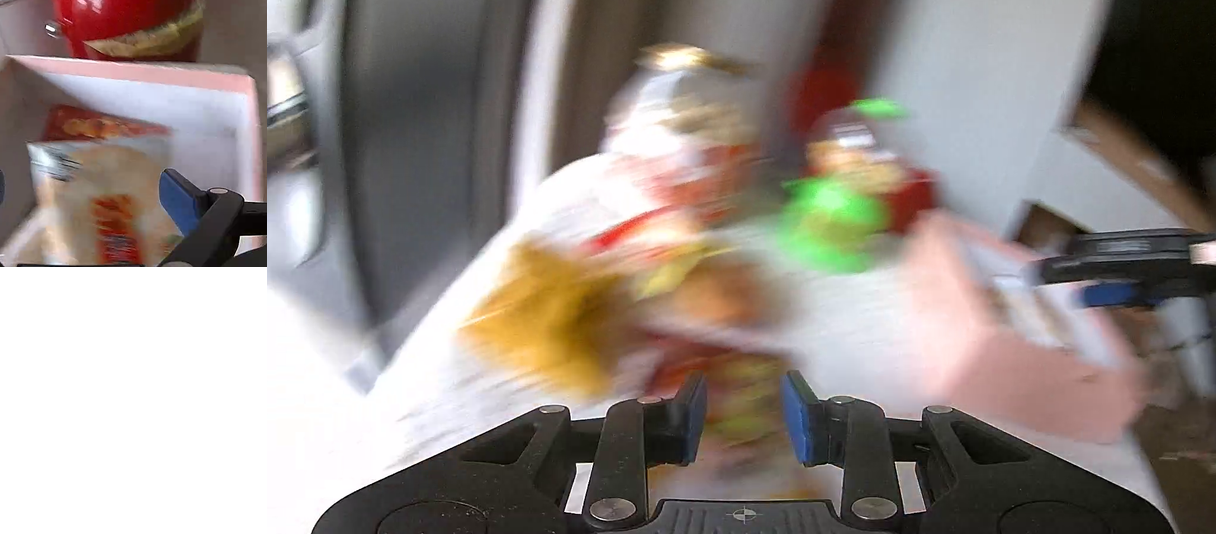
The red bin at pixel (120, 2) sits 17.8 inches from the camera.
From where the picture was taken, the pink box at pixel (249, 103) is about 8.5 inches away.
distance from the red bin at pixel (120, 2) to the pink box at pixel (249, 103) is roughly 12.1 inches
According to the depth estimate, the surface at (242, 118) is 9.0 inches from the camera.
